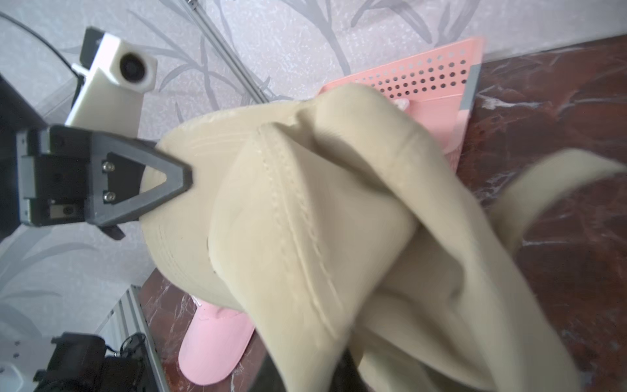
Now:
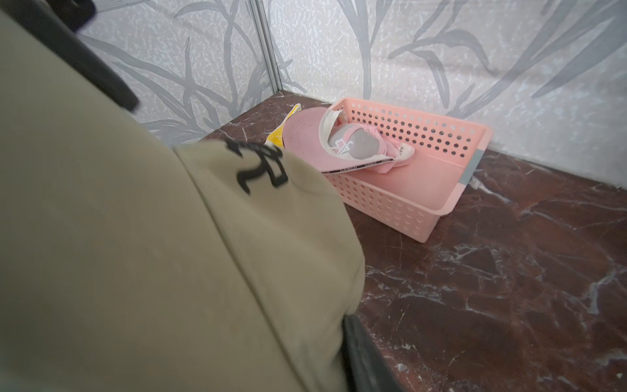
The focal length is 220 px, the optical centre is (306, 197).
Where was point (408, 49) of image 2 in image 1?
[366, 7]
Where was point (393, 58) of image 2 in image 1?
[356, 24]
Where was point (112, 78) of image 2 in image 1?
moved
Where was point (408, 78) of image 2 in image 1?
[378, 35]
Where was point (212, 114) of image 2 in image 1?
hidden
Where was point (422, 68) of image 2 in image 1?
[388, 17]
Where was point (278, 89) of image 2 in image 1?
hidden
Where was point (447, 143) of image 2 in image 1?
[442, 77]
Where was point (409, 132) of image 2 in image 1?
[397, 86]
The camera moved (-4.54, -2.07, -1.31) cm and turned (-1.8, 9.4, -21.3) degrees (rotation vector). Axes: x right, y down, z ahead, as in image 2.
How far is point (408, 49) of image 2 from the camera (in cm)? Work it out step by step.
Match in image 1: (366, 7)
Lens distortion: small, but non-square pixels can throw off triangulation
Estimated depth ≈ 47.6 cm
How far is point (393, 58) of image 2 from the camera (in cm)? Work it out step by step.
Match in image 1: (356, 24)
Lens distortion: small, but non-square pixels can throw off triangulation
Estimated depth ≈ 50.8 cm
